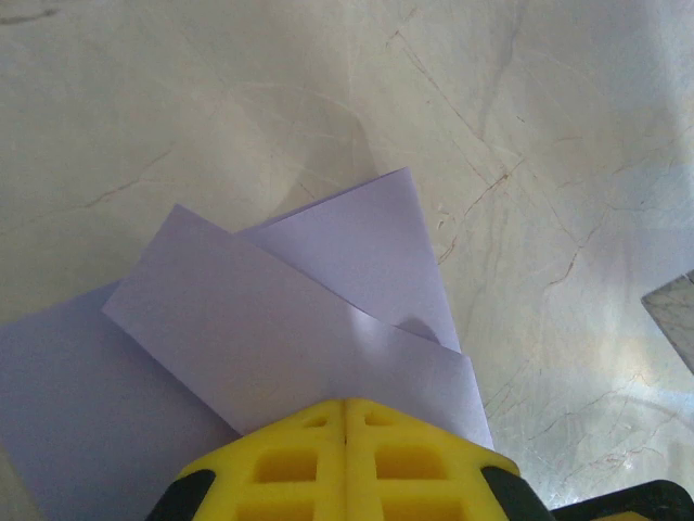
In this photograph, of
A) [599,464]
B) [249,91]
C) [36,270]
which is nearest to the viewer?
[36,270]

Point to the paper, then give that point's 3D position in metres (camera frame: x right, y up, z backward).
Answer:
(271, 326), at (-0.013, -0.012, -0.078)

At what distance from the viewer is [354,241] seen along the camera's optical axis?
0.096m

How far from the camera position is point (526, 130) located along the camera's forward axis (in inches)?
5.81

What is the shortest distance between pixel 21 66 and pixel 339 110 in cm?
5.9

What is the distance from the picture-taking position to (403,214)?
10.8 cm

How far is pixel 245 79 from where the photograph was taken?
8.4 centimetres

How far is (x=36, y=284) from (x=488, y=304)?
115 millimetres

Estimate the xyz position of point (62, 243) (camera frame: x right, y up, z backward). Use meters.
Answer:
(-0.043, 0.003, -0.065)

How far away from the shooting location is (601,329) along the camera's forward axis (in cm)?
18.2

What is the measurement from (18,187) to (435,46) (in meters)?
0.106

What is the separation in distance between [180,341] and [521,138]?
0.129 m

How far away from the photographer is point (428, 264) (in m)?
0.113

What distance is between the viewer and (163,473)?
7.1 cm

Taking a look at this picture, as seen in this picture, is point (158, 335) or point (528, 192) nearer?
point (158, 335)

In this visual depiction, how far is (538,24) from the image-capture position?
0.507ft

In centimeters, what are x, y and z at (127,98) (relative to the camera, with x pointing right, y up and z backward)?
(-3.6, 2.7, -7.1)

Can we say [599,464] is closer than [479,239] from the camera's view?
No
